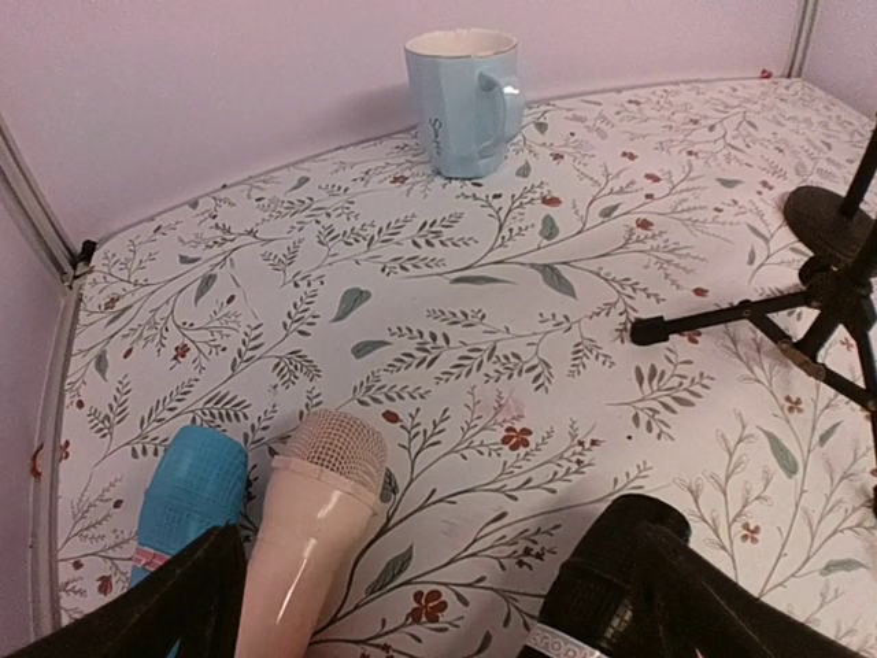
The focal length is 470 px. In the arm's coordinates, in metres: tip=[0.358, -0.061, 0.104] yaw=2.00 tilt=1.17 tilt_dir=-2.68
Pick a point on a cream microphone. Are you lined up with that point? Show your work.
Cream microphone: pixel (326, 473)
Where the gripper would land if lowered straight down: (453, 610)
Gap right in the image ≈ -0.045 m
Gap up in the image ≈ 0.044 m
Image right, in the arm's axes = (cos(yaw), sin(yaw)) = (cos(2.00), sin(2.00)) = (-0.416, 0.909)
Image up, in the arm's axes = (-sin(yaw), cos(yaw)) = (-0.909, -0.416)
Move = gap right * image right + gap up * image up = -0.045 * (-0.416, 0.909) + 0.044 * (-0.909, -0.416) = (-0.021, -0.059) m
New position = tip + move = (0.358, -0.061) + (-0.021, -0.059) = (0.337, -0.120) m
Length of the move = sqrt((-0.021)^2 + (-0.059)^2) = 0.063 m
Lined up (within 0.02 m)? 0.063 >= 0.02, so no
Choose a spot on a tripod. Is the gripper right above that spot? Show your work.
Tripod: pixel (826, 220)
Where the gripper would land if lowered straight down: (453, 610)
Gap right in the image ≈ 0.327 m
Gap up in the image ≈ 0.239 m
Image right, in the arm's axes = (cos(yaw), sin(yaw)) = (cos(2.00), sin(2.00)) = (-0.416, 0.909)
Image up, in the arm's axes = (-sin(yaw), cos(yaw)) = (-0.909, -0.416)
Move = gap right * image right + gap up * image up = 0.327 * (-0.416, 0.909) + 0.239 * (-0.909, -0.416) = (-0.353, 0.198) m
New position = tip + move = (0.358, -0.061) + (-0.353, 0.198) = (0.005, 0.137) m
Length of the move = sqrt((-0.353)^2 + 0.198^2) = 0.405 m
Lined up (within 0.02 m)? 0.405 >= 0.02, so no
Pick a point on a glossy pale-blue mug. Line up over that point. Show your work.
Glossy pale-blue mug: pixel (461, 69)
Where the gripper would land if lowered straight down: (453, 610)
Gap right in the image ≈ 0.017 m
Gap up in the image ≈ 0.295 m
Image right, in the arm's axes = (cos(yaw), sin(yaw)) = (cos(2.00), sin(2.00)) = (-0.416, 0.909)
Image up, in the arm's axes = (-sin(yaw), cos(yaw)) = (-0.909, -0.416)
Move = gap right * image right + gap up * image up = 0.017 * (-0.416, 0.909) + 0.295 * (-0.909, -0.416) = (-0.275, -0.107) m
New position = tip + move = (0.358, -0.061) + (-0.275, -0.107) = (0.083, -0.168) m
Length of the move = sqrt((-0.275)^2 + (-0.107)^2) = 0.295 m
Lined up before the move (within 0.02 m)? 0.295 >= 0.02, so no
